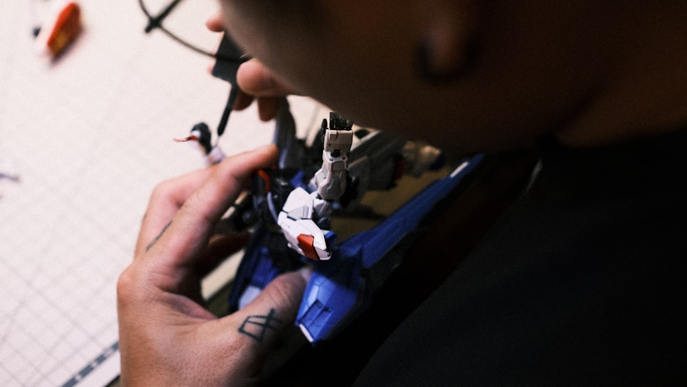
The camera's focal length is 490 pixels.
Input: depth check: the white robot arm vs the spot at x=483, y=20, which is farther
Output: white robot arm
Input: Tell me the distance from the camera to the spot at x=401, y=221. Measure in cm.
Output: 27.5
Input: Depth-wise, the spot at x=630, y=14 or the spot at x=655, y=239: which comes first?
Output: spot at x=630, y=14
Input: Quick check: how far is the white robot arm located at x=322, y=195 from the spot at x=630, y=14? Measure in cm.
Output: 14.2
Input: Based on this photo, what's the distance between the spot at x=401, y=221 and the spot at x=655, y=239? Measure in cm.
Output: 14.3
